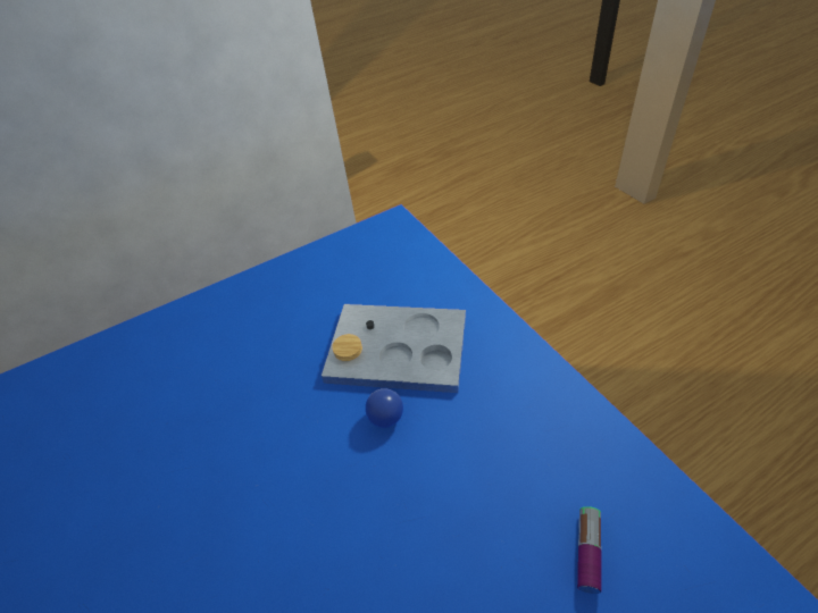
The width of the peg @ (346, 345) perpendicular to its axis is 3.4 cm.
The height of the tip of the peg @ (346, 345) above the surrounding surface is 0.8 cm.
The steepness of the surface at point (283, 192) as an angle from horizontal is 90°.
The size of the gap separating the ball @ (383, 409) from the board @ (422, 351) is 1.9 cm.
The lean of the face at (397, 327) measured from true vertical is 89°.
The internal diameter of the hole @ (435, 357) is 3.7 cm.
